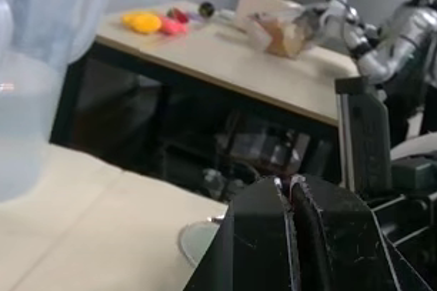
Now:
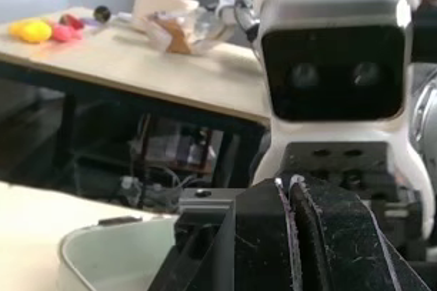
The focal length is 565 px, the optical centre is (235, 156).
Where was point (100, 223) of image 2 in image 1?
[213, 217]
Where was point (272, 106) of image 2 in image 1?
moved
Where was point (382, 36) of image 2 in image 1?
moved
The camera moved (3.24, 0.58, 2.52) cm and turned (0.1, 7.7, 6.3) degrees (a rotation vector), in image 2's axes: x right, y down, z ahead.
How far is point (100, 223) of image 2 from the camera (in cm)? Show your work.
In image 1: (213, 217)
Lens distortion: small
Without the rotation = (213, 217) rotated by (-0.1, -7.7, -6.3) degrees = (143, 225)
Disparity in x = 143 - 100 = 43 px
Pixels from centre = 143 - 235 = -92 px
Depth = (focal length * move right - pixels from centre * move ahead) / disparity = (565 * 3.24 - (-92) * 2.52) / 43 = (1830.6 - (-231.84)) / 43 = 2062.44 / 43 = 48.0 cm
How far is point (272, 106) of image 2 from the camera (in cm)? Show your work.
In image 1: it moved, so can't triangulate
Depth: about 17.1 cm
